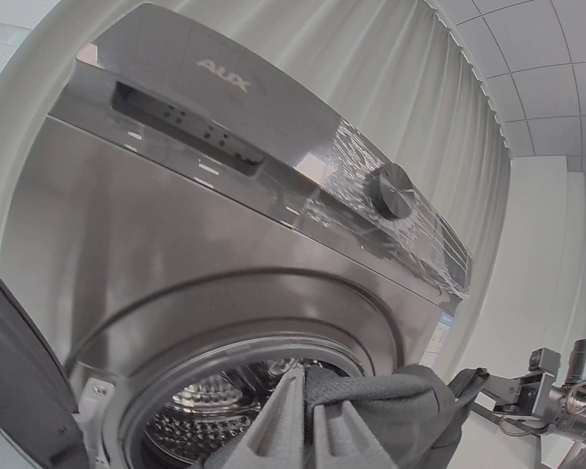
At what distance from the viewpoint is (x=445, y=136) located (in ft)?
3.852

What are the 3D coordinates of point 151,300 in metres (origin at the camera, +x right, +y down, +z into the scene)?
(-0.105, 0.047, 0.145)

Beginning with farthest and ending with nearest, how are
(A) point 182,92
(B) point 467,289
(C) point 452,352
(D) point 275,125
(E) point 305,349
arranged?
(C) point 452,352, (B) point 467,289, (E) point 305,349, (D) point 275,125, (A) point 182,92

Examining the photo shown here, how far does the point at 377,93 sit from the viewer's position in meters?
0.894

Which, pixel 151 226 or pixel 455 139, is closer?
pixel 151 226

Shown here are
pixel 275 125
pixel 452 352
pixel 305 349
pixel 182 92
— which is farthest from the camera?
pixel 452 352

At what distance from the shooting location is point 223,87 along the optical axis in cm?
14.3

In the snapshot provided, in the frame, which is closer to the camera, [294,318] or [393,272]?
[294,318]

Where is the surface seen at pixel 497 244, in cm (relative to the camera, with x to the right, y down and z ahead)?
(216.6, 6.8, 183.5)

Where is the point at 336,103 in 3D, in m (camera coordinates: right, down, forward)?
(0.164, -0.516, 0.802)

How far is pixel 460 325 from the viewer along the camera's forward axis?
1.574 metres

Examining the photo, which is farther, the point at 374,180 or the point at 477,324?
the point at 477,324

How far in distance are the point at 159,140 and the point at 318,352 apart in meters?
0.232

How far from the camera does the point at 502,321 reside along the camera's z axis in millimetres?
1542

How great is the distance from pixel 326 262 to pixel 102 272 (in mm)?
179

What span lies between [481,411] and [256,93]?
270.3cm

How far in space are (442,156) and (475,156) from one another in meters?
0.602

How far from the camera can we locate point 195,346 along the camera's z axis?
16.4cm

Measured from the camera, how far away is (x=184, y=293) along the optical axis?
15.7cm

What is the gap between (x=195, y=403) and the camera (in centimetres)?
41.1

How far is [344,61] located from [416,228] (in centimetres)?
92.2

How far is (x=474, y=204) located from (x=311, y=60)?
1571mm

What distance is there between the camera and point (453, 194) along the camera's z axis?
4.127 ft
